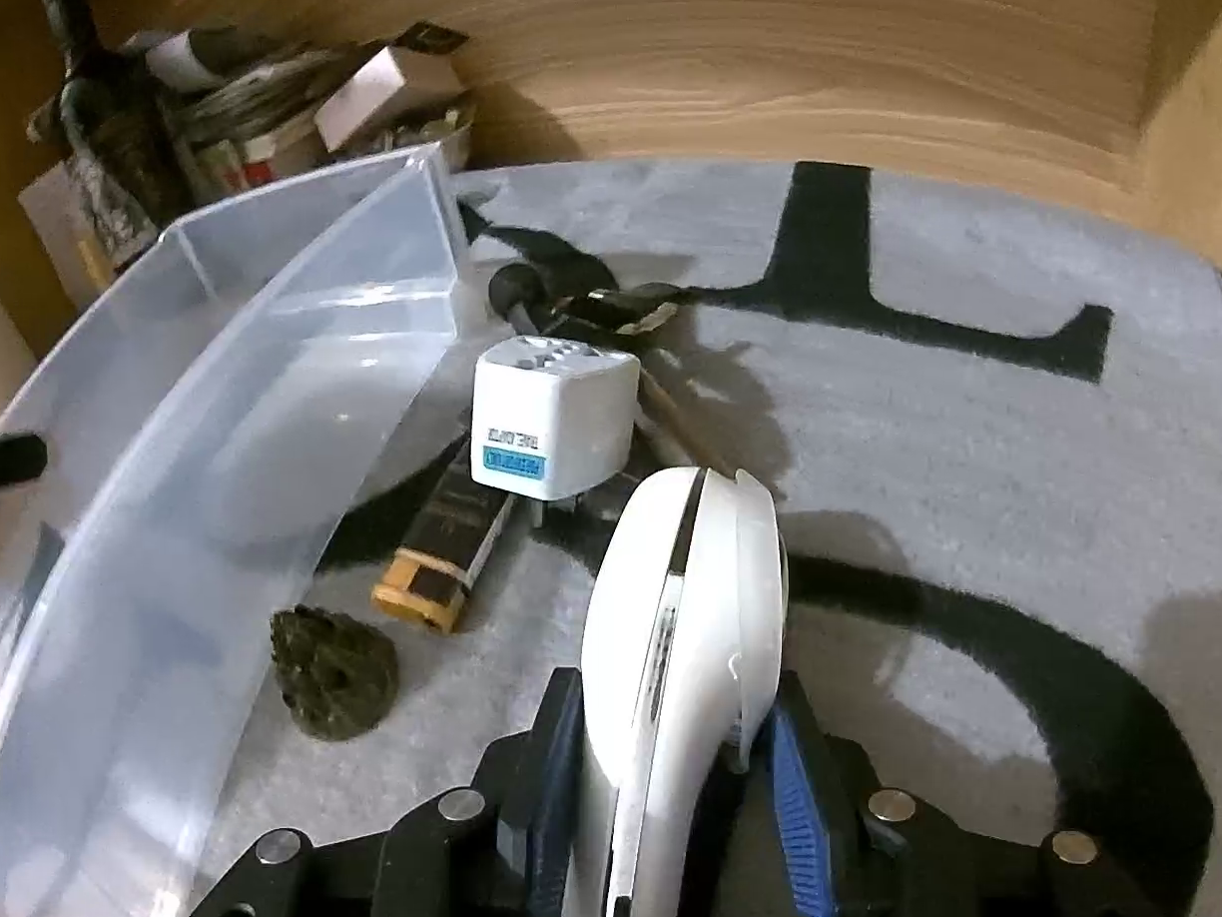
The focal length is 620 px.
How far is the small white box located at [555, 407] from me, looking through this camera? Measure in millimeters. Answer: ~128 mm
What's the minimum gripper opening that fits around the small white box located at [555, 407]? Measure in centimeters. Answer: ~3.8 cm
